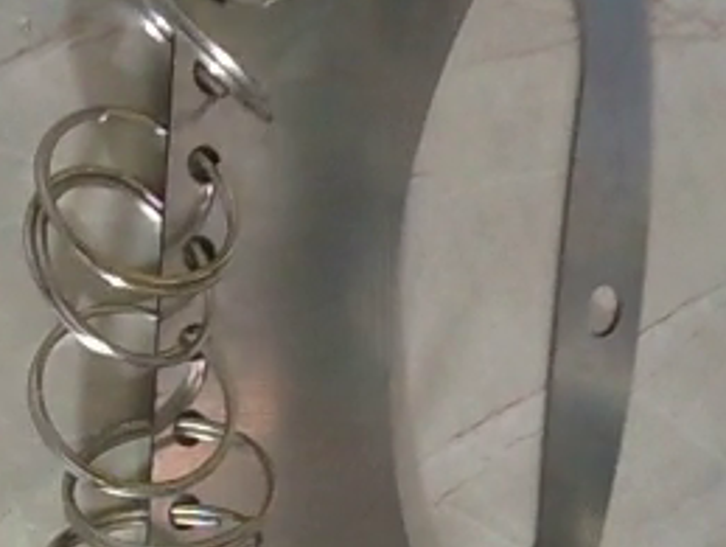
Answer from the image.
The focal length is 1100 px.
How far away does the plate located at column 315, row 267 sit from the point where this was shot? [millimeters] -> 140
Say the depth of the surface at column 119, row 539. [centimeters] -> 12.7
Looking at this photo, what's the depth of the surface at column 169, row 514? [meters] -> 0.131
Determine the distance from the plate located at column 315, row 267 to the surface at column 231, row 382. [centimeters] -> 1.8
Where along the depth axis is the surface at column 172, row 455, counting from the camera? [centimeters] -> 13.0
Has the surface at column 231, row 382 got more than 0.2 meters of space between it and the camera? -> No
